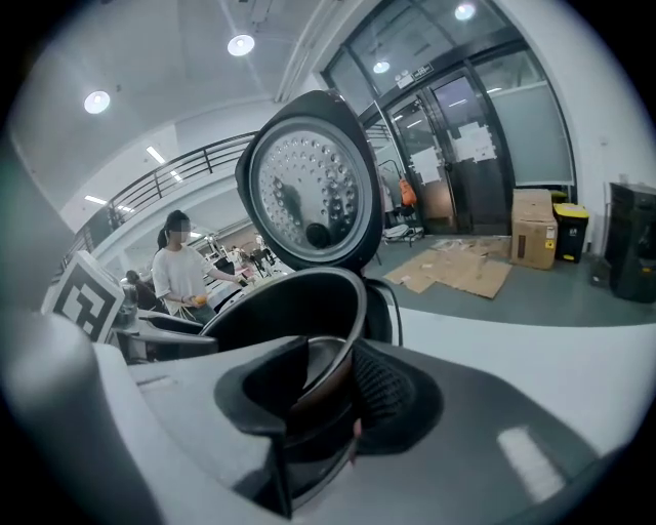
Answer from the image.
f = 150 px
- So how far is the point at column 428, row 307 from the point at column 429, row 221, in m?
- About 2.021 m.
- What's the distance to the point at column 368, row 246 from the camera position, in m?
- About 0.215 m.
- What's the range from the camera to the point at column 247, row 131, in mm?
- About 2778 mm.
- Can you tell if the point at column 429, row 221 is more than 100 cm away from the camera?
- Yes.
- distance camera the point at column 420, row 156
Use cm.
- About 206.0 cm.
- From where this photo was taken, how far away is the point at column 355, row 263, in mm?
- About 239 mm.
